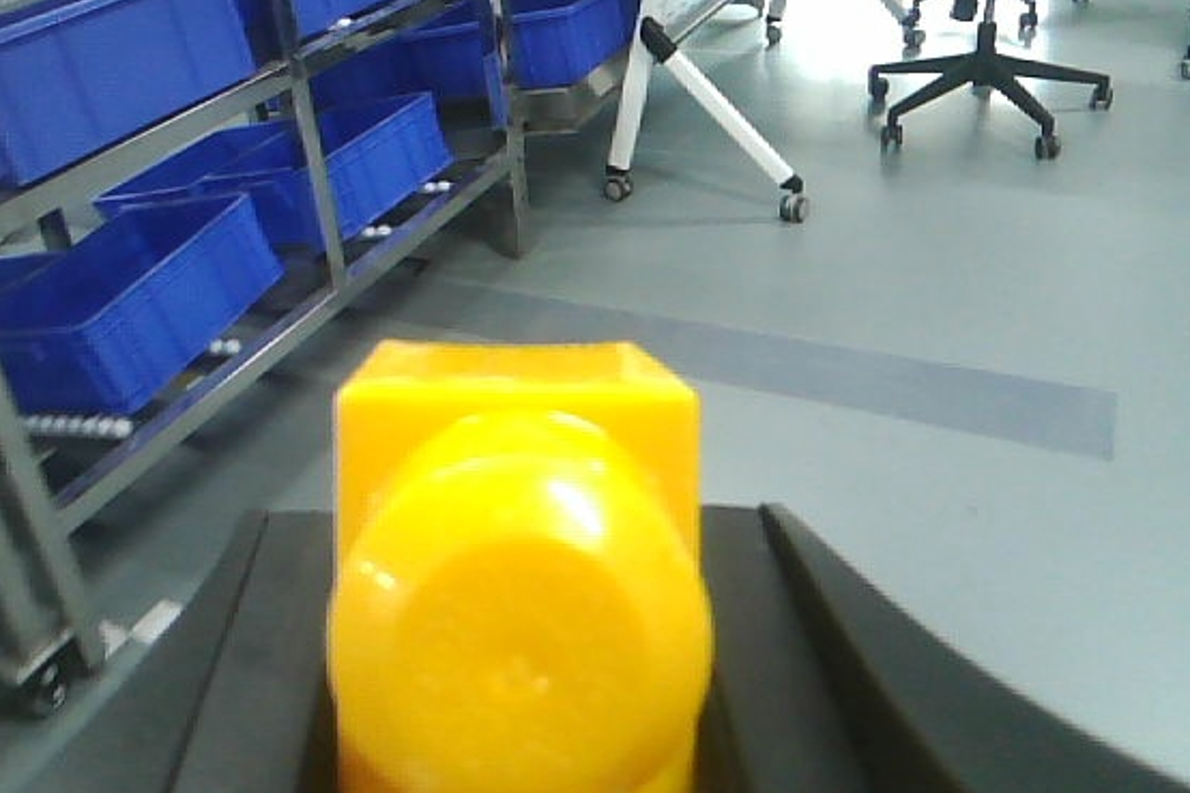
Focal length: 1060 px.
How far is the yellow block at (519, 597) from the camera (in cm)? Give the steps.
Real size ≈ 2.7 cm
Edges: (334, 597), (705, 597)
Size in pixels = 705 - 334 = 371 px
Depth = focal length * real size / size in pixels = 1060 * 2.7 / 371 = 7.7 cm
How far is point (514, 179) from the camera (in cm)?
236.9
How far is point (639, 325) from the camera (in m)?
2.14
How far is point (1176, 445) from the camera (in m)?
1.66
